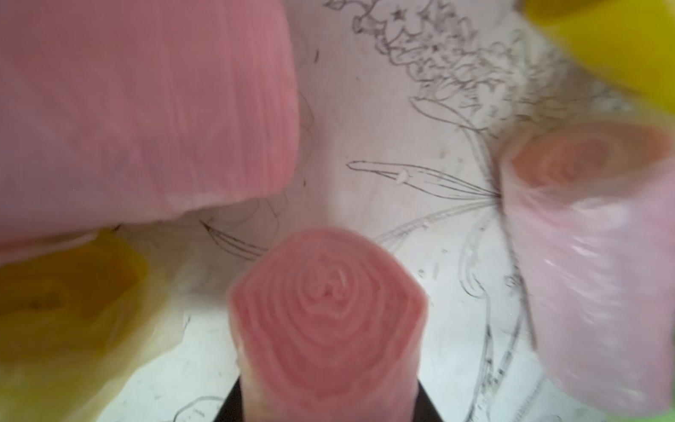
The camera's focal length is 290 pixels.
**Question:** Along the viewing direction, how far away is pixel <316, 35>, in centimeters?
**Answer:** about 9.0cm

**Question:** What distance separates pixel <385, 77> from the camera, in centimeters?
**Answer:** about 10.1cm

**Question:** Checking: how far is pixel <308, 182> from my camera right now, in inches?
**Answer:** about 4.2in

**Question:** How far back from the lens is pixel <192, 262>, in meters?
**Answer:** about 0.103m

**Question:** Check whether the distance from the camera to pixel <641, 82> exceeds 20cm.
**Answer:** no

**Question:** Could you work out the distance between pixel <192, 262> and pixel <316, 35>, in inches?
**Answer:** about 3.3in

